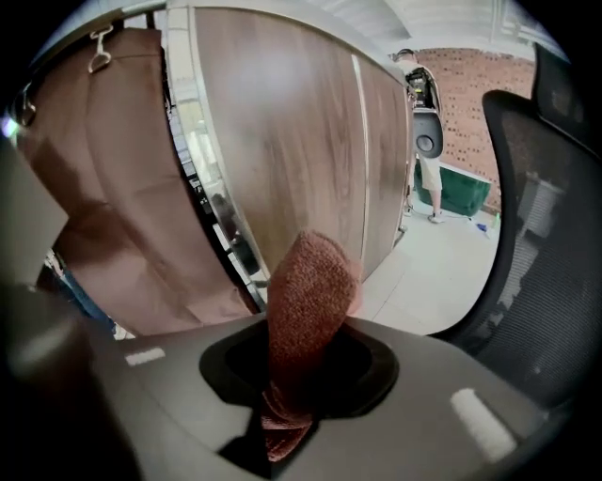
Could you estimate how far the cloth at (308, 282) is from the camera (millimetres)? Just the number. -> 69
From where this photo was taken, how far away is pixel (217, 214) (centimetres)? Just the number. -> 16
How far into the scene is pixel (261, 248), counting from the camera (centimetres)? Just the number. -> 23
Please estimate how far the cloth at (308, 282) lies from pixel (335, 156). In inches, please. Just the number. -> 11
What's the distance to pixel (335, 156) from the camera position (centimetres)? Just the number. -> 25
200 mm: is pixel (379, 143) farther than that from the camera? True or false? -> True.
